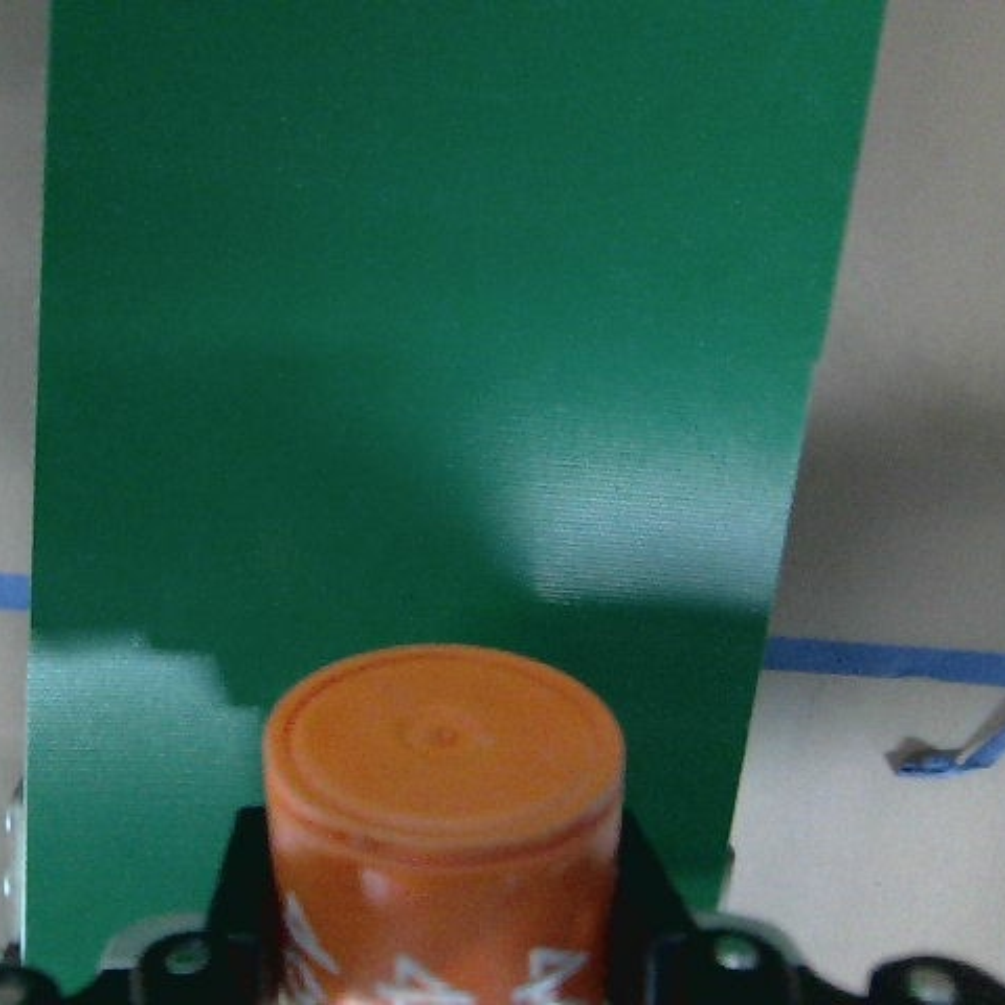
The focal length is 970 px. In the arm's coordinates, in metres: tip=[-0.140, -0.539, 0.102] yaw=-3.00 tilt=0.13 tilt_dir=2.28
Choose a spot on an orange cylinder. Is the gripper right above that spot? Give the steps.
Orange cylinder: at (442, 779)
Spot straight below the gripper: (418, 758)
Offset right in the image ≈ -0.005 m, ignoring height (the point only appears right of the landing spot because of the viewpoint)
Offset up in the image ≈ 0.031 m, ignoring height (the point only appears below the landing spot because of the viewpoint)
Image right, in the arm's axes = (cos(yaw), sin(yaw)) = (cos(-3.00), sin(-3.00)) = (-0.990, -0.141)
Image up, in the arm's axes = (-sin(yaw), cos(yaw)) = (0.141, -0.990)
Move = offset right × image right + offset up × image up = -0.005 × (-0.990, -0.141) + 0.031 × (0.141, -0.990) = (0.009, -0.030) m
New position = tip + move = (-0.140, -0.539) + (0.009, -0.030) = (-0.131, -0.569) m
Distance to move = √(0.009² + (-0.030)²) = 0.031 m
Lined up (within 0.02 m)? 0.031 ≥ 0.02, so no
